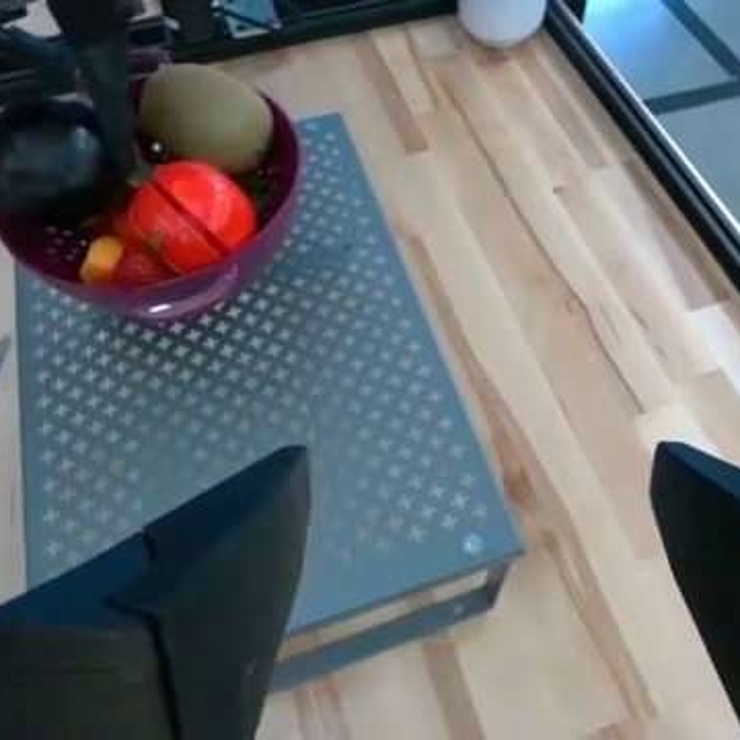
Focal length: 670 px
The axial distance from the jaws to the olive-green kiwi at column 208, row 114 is 0.267 m.
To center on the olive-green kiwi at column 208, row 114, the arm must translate left.
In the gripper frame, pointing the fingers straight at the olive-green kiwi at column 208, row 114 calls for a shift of 0.126 m left and 0.056 m up.
